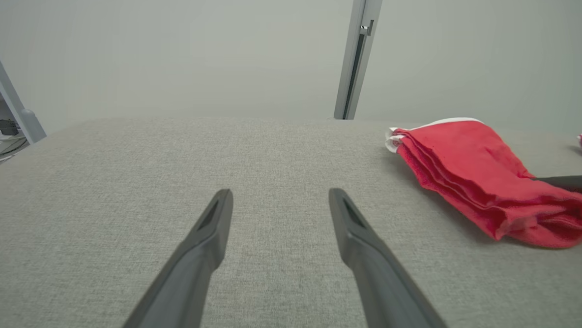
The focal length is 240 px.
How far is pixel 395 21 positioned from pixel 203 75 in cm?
51.3

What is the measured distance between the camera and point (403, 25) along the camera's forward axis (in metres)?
0.62

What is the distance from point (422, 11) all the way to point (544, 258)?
61.6cm

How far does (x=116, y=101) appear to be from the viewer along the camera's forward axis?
2.298 ft

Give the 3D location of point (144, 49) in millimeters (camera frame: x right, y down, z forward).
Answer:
(-382, -298, 631)

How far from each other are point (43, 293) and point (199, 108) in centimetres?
64.1

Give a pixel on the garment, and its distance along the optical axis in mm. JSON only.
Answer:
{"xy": [482, 183], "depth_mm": 203}

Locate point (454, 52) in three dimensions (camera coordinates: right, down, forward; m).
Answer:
(0.431, -0.292, 0.649)

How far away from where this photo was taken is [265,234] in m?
0.20

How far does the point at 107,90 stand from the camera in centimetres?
68.2

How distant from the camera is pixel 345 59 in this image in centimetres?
67.4

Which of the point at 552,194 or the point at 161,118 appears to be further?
the point at 161,118

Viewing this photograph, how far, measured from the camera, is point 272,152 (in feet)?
1.00

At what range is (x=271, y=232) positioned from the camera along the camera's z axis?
7.80 inches

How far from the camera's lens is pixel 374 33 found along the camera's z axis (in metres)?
0.63

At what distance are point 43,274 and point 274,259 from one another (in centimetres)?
16.8

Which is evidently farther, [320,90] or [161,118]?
[320,90]

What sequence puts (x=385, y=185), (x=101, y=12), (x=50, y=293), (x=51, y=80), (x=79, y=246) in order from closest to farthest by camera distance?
1. (x=50, y=293)
2. (x=79, y=246)
3. (x=385, y=185)
4. (x=101, y=12)
5. (x=51, y=80)
